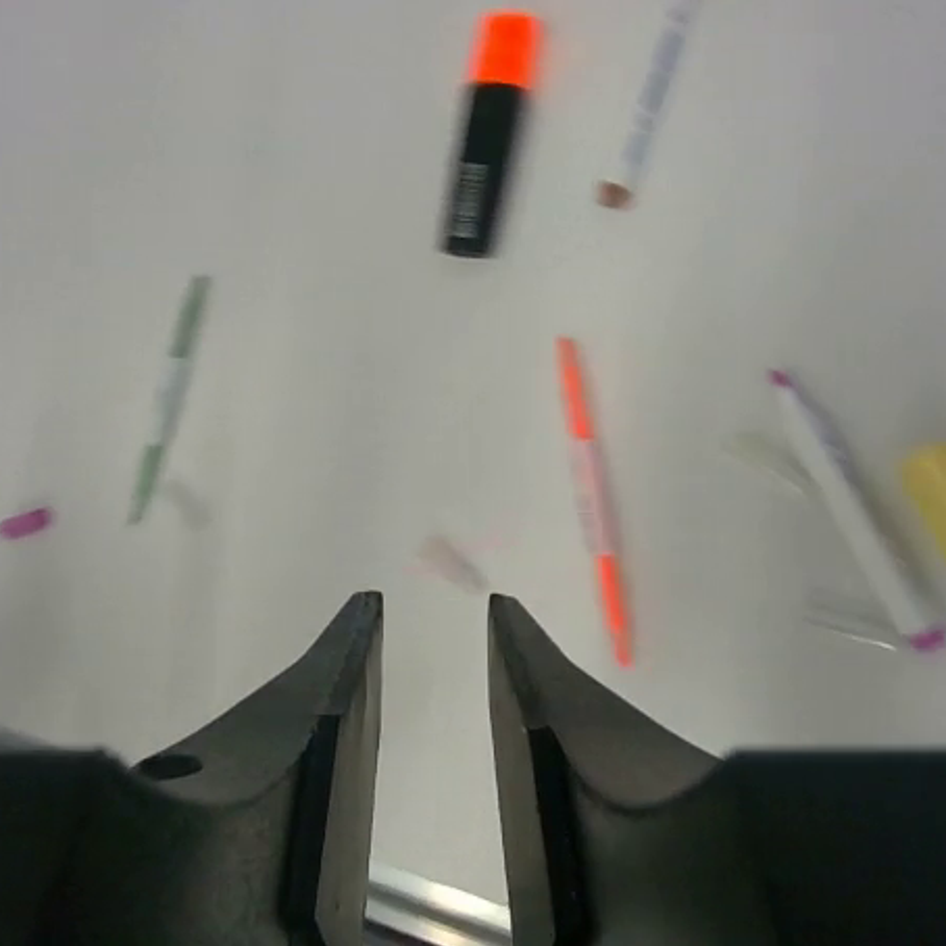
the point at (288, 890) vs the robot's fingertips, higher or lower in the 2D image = lower
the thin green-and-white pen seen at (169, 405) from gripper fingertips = 33 centimeters
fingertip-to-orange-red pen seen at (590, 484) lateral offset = 6 centimeters to the right
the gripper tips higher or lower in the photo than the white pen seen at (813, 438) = lower
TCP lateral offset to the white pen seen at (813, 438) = 14 centimeters to the right
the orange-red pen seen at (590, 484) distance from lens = 33 centimeters
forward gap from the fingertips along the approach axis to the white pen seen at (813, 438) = 13 centimeters
